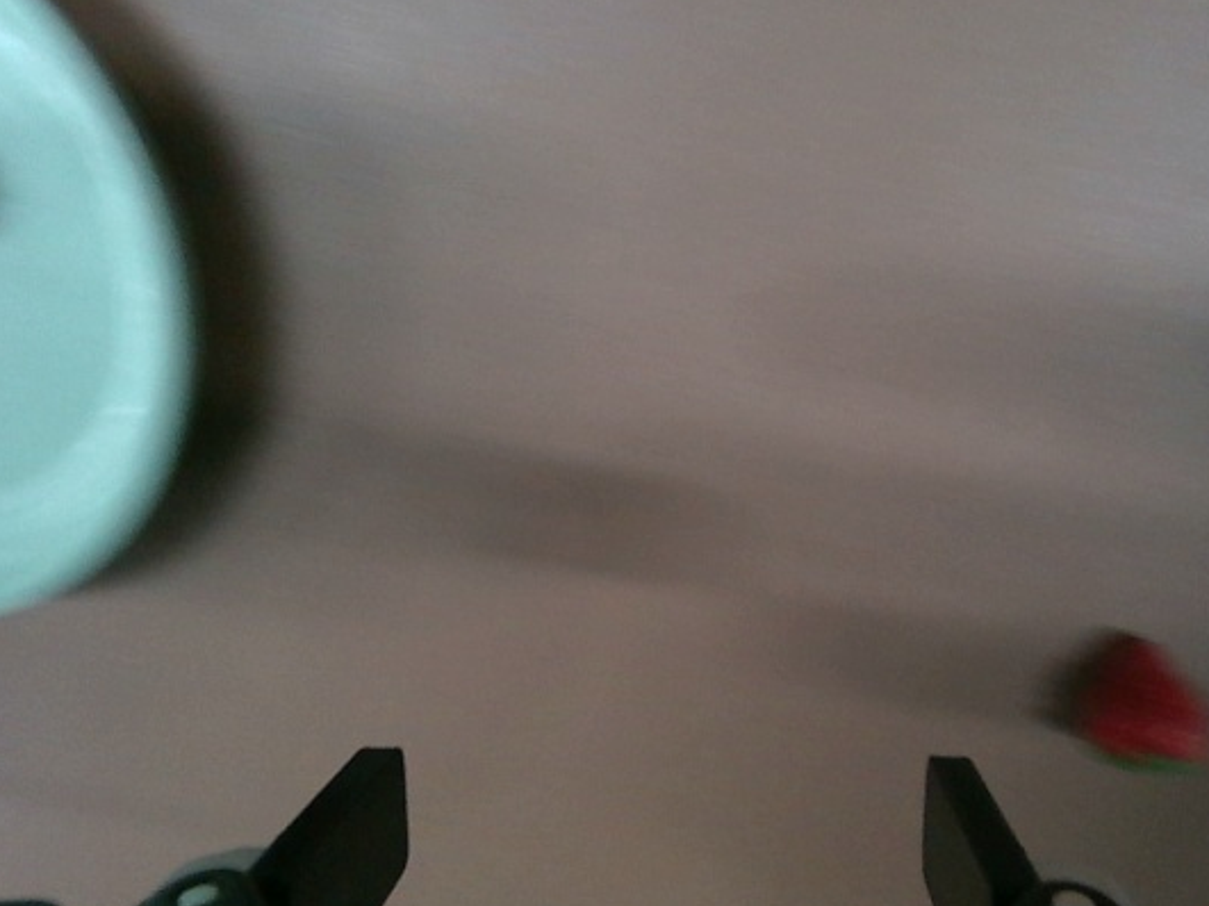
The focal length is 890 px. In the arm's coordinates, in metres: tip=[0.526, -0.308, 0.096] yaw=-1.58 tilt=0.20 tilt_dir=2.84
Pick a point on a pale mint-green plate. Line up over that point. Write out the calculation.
Pale mint-green plate: at (89, 326)
Where the gripper would land: (707, 581)
Error right in the picture: about -0.168 m
Error up in the picture: about 0.080 m
Picture right, in the arm's axes = (cos(yaw), sin(yaw)) = (cos(-1.58), sin(-1.58)) = (-0.009, -1.000)
Picture up, in the arm's axes = (-sin(yaw), cos(yaw)) = (1.000, -0.009)
Move = error right * picture right + error up * picture up = -0.168 * (-0.009, -1.000) + 0.080 * (1.000, -0.009) = (0.082, 0.167) m
Goal = tip + move = (0.526, -0.308) + (0.082, 0.167) = (0.608, -0.141) m
Length of the move = sqrt(0.082^2 + 0.167^2) = 0.186 m
Lined up already (within 0.02 m)? 0.186 >= 0.02, so no
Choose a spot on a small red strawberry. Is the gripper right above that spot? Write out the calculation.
Small red strawberry: at (1137, 711)
Where the gripper would land: (707, 581)
Error right in the picture: about 0.122 m
Error up in the picture: about -0.032 m
Picture right, in the arm's axes = (cos(yaw), sin(yaw)) = (cos(-1.58), sin(-1.58)) = (-0.009, -1.000)
Picture up, in the arm's axes = (-sin(yaw), cos(yaw)) = (1.000, -0.009)
Move = error right * picture right + error up * picture up = 0.122 * (-0.009, -1.000) + (-0.032) * (1.000, -0.009) = (-0.033, -0.122) m
Goal = tip + move = (0.526, -0.308) + (-0.033, -0.122) = (0.493, -0.430) m
Length of the move = sqrt((-0.033)^2 + (-0.122)^2) = 0.126 m
Lined up (within 0.02 m)? 0.126 >= 0.02, so no
